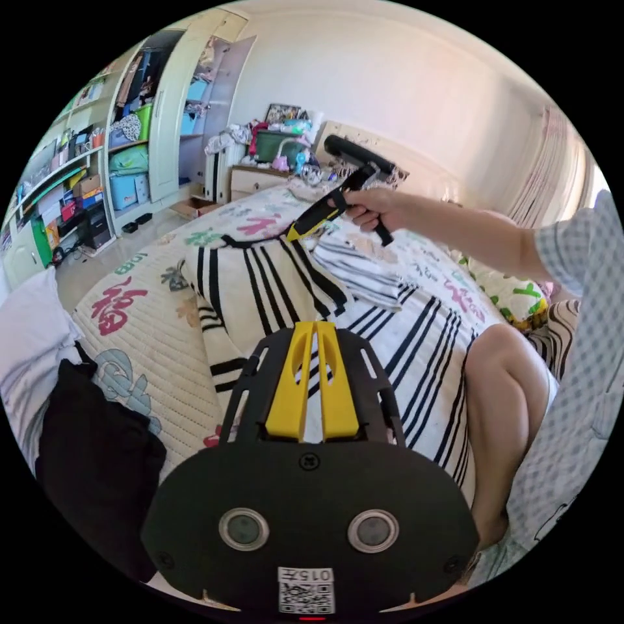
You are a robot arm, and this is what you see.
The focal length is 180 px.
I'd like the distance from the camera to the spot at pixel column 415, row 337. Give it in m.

approximately 0.295 m

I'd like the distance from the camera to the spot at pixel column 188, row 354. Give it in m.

approximately 0.183 m

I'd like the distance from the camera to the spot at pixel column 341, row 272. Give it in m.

approximately 0.356 m

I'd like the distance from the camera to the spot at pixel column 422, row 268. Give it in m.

approximately 0.544 m

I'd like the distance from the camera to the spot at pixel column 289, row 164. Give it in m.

approximately 1.093 m

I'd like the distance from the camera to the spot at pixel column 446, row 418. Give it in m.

approximately 0.207 m

